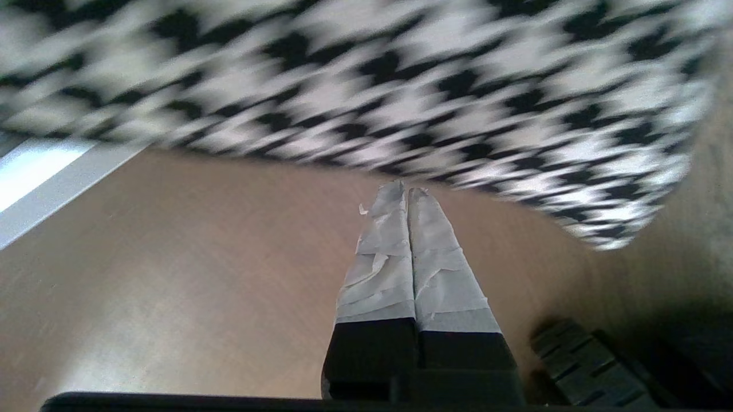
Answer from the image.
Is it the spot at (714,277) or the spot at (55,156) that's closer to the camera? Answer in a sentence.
The spot at (55,156) is in front.

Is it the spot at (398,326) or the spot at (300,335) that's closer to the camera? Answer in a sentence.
The spot at (398,326) is in front.

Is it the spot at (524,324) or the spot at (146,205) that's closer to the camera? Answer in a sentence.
The spot at (146,205) is in front.

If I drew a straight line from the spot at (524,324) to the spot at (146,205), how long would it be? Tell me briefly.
About 35.8 cm.

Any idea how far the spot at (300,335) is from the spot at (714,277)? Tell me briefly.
46.1 cm

